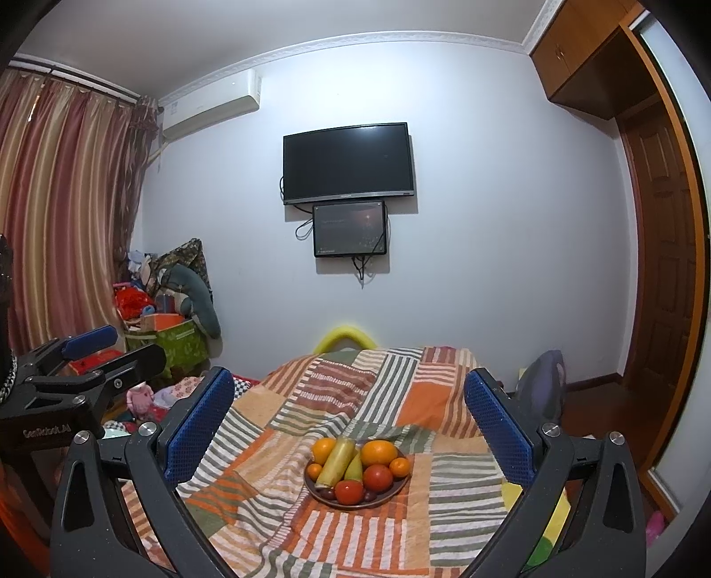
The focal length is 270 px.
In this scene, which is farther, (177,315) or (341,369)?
(177,315)

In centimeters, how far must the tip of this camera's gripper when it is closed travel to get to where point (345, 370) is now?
67.7

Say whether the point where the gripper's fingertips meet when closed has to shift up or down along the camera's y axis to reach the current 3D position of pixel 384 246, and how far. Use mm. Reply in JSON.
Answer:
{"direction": "up", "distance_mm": 286}

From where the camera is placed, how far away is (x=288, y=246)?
1.580m

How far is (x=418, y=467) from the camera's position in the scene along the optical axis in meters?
0.431

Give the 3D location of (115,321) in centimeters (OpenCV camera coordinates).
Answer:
(-150.9, 17.5, 130.4)

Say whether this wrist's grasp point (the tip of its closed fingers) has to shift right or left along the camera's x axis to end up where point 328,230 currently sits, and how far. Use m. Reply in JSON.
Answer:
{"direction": "left", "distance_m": 0.103}

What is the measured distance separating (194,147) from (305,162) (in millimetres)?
975

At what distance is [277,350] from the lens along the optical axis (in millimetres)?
1684

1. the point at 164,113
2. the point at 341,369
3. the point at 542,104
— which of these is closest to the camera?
the point at 341,369

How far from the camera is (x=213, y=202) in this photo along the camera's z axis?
63.85 inches

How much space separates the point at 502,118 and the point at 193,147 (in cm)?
213.3

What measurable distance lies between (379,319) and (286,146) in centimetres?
115.5

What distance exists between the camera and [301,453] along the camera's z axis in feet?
1.577

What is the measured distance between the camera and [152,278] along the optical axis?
59.87 inches

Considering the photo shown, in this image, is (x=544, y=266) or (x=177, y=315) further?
(x=177, y=315)

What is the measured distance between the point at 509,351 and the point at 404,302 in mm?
740

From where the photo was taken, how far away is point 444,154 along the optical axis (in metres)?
1.352

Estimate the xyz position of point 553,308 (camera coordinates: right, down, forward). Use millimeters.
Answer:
(1282, 87, 1355)

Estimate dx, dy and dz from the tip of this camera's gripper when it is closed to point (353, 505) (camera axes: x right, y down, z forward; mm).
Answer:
(8, 302, 217)

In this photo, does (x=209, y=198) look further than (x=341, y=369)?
Yes

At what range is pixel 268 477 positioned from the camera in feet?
1.412

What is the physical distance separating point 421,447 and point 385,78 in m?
1.866

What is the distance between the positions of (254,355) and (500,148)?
203.0 centimetres

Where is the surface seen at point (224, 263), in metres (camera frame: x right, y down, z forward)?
(-0.802, -0.204, 1.663)

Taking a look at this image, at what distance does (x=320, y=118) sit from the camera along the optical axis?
143.1cm

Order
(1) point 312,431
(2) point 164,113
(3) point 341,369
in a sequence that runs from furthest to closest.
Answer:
1. (2) point 164,113
2. (3) point 341,369
3. (1) point 312,431
